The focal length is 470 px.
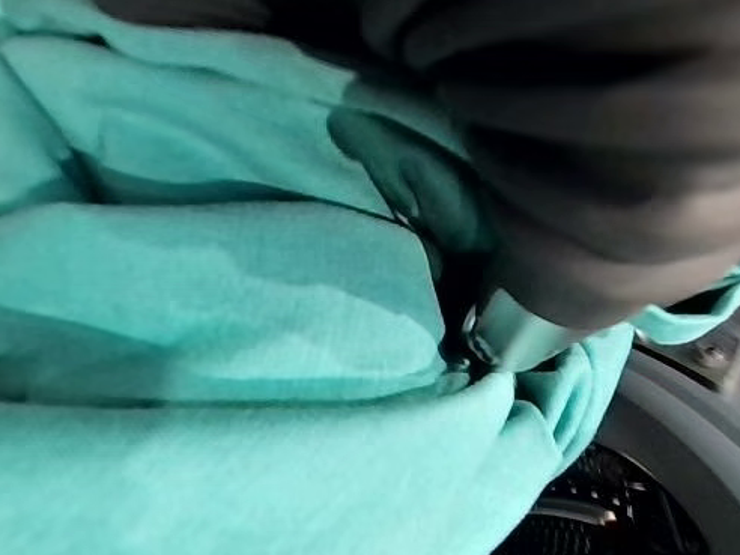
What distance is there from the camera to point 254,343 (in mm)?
71

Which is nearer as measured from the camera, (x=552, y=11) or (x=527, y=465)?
(x=552, y=11)

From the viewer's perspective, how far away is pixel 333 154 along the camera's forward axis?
0.254 ft

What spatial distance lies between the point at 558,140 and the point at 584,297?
32 millimetres

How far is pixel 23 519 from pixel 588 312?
10.4cm

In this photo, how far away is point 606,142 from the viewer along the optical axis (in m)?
0.067

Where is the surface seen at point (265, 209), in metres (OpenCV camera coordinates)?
(-0.016, -0.010, 0.071)

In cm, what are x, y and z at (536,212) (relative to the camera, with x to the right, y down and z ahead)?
(2.9, -1.1, 8.2)

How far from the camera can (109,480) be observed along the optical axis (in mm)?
77

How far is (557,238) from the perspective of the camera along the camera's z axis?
0.273 feet

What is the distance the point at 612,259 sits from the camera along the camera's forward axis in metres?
0.082

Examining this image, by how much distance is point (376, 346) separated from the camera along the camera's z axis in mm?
77

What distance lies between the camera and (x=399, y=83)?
83 millimetres

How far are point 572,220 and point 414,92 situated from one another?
0.113ft

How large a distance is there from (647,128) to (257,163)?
0.055m

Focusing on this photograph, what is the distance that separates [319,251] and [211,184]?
1.9 cm

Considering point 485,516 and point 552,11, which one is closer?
point 552,11

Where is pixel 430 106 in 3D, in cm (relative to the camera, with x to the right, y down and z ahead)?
(1.1, -2.9, 8.3)

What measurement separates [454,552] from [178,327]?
66 millimetres

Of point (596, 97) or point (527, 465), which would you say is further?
point (527, 465)

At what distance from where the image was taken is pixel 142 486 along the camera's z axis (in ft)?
0.251
